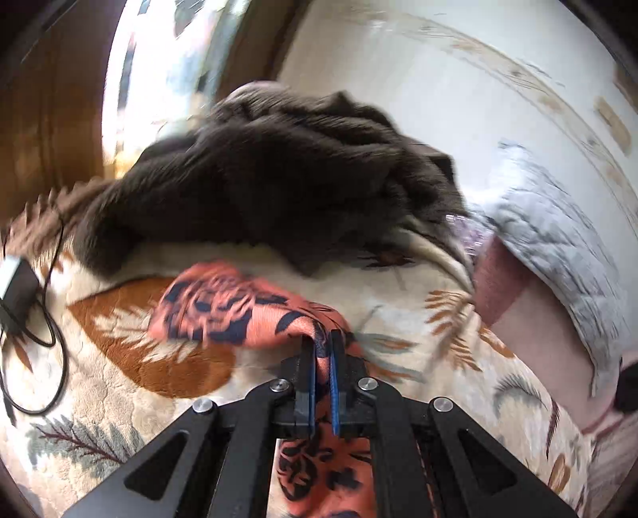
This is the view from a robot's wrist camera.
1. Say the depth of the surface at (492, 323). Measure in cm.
It's about 40.8 cm away.
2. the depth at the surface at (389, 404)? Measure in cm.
Approximately 7.0 cm.
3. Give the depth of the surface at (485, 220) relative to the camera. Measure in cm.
Approximately 32.5 cm.
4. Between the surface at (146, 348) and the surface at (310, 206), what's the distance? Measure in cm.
Just about 22.1 cm.
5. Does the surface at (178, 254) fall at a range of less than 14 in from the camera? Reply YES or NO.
YES
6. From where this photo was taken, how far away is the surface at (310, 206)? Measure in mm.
The depth is 271 mm.
